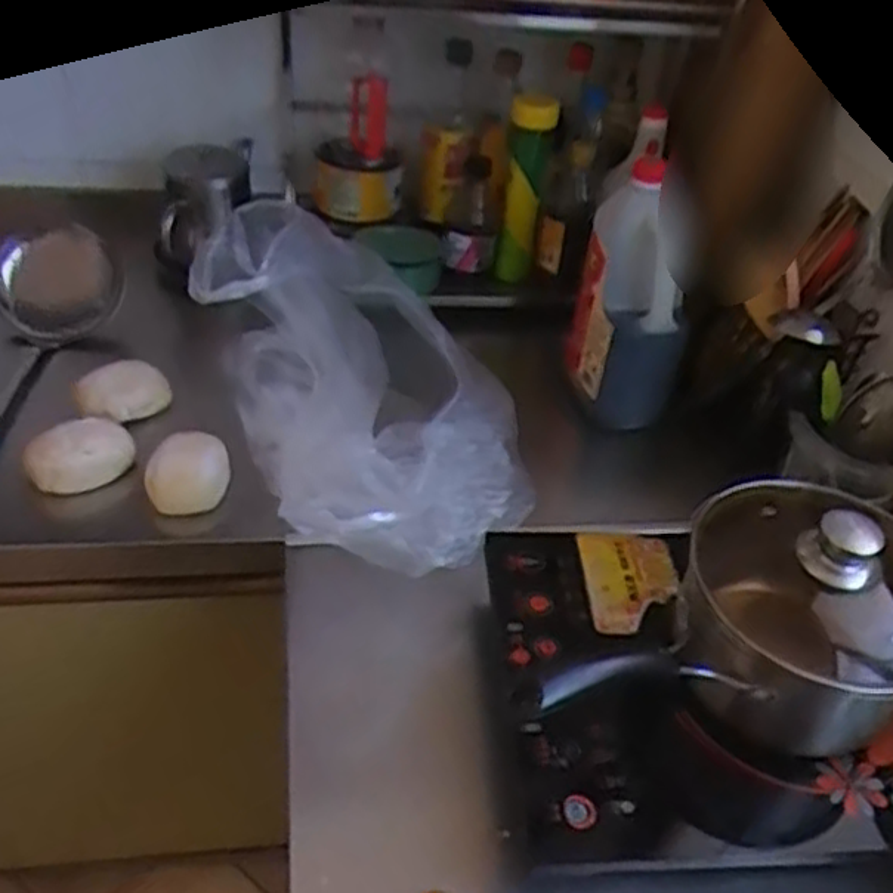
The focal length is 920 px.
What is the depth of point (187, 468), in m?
0.815
